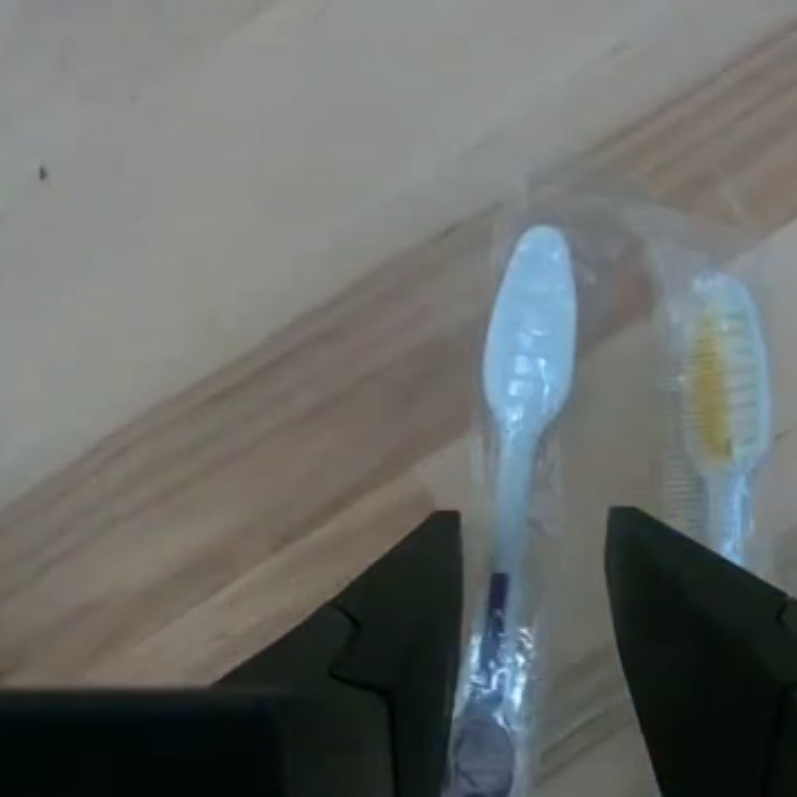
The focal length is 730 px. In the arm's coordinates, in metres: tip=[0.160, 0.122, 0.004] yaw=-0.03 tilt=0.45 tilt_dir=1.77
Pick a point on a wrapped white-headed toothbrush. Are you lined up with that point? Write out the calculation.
Wrapped white-headed toothbrush: at (527, 361)
Where the gripper would land: (544, 527)
Error right in the image ≈ -0.003 m
Error up in the image ≈ 0.029 m
Image right, in the arm's axes = (cos(yaw), sin(yaw)) = (cos(-0.03), sin(-0.03)) = (1.000, -0.030)
Image up, in the arm's axes = (-sin(yaw), cos(yaw)) = (0.030, 1.000)
Move = error right * image right + error up * image up = -0.003 * (1.000, -0.030) + 0.029 * (0.030, 1.000) = (-0.002, 0.029) m
Target = tip + move = (0.160, 0.122) + (-0.002, 0.029) = (0.158, 0.151) m
Distance to move = sqrt((-0.002)^2 + 0.029^2) = 0.029 m
Lined up (within 0.02 m)? 0.029 >= 0.02, so no
